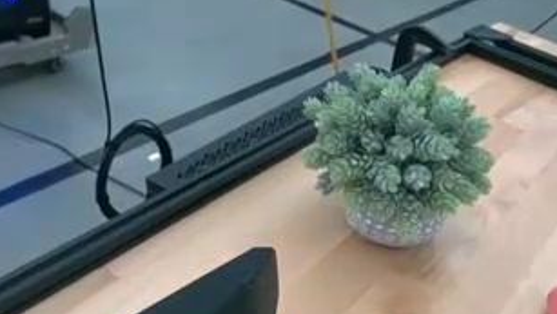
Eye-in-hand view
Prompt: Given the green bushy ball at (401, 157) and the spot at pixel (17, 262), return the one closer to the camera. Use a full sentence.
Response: When the green bushy ball at (401, 157) and the spot at pixel (17, 262) are compared by distance to the camera, the closer is the green bushy ball at (401, 157).

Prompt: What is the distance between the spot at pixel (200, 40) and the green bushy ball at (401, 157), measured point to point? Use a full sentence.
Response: The distance of the spot at pixel (200, 40) from the green bushy ball at (401, 157) is about 2.39 meters.

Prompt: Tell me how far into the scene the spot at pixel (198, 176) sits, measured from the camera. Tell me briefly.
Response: The depth of the spot at pixel (198, 176) is 0.53 meters.

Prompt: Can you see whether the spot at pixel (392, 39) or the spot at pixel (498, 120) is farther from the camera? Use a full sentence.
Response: Of the spot at pixel (392, 39) and the spot at pixel (498, 120), the one farther from the camera is the spot at pixel (392, 39).

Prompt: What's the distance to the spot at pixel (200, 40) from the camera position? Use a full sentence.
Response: The spot at pixel (200, 40) lies at roughly 2.72 meters from the camera.

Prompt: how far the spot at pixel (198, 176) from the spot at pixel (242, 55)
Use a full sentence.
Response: A straight line from the spot at pixel (198, 176) to the spot at pixel (242, 55) would be 2.15 meters long.

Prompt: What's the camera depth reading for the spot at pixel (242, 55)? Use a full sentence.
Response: Judging by eye, the spot at pixel (242, 55) is 2.64 meters from the camera.

